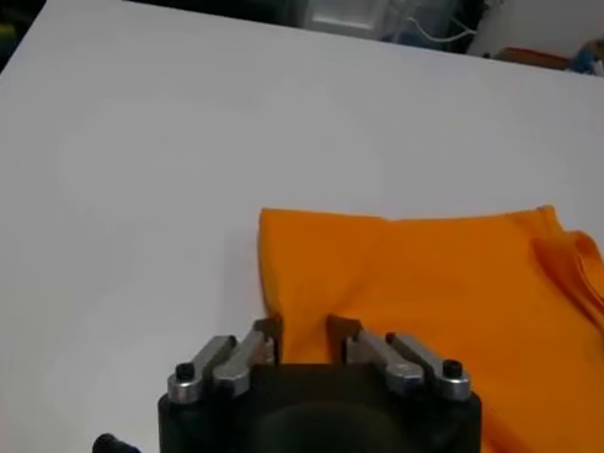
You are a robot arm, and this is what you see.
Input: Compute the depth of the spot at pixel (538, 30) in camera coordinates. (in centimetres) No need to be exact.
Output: Approx. 200 cm.
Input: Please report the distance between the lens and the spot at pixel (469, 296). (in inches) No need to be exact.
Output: Approx. 11 in.
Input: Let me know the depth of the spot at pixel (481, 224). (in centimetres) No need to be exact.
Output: Approx. 33 cm.
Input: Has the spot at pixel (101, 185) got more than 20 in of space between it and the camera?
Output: No.
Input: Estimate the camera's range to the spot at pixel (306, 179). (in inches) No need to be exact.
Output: Approx. 13 in.
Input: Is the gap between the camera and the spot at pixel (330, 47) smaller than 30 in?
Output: Yes.
